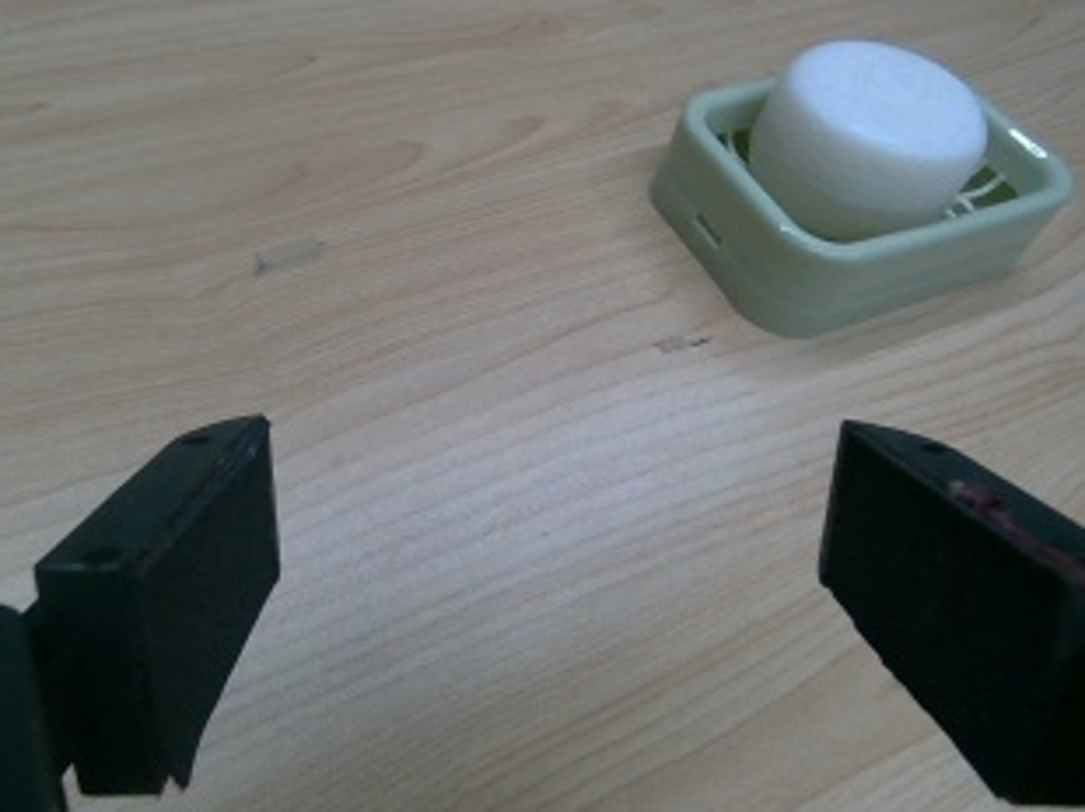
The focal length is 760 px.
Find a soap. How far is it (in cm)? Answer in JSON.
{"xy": [866, 138], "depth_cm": 21.8}
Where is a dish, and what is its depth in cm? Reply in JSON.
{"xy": [764, 278], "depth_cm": 23.2}
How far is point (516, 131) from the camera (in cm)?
28.4
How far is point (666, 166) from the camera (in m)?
0.259
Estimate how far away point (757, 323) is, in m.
0.242
